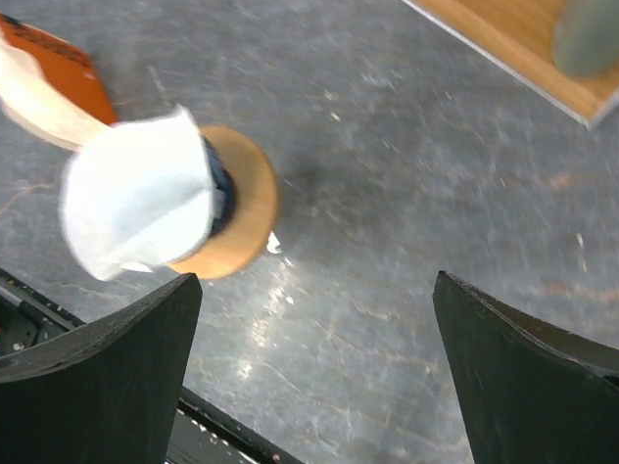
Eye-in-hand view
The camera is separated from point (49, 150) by 22.8in.
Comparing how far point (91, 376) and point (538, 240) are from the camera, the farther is point (538, 240).
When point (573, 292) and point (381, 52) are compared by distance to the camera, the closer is point (573, 292).
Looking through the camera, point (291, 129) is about 18.5in away.
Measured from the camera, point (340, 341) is 17.4in away.
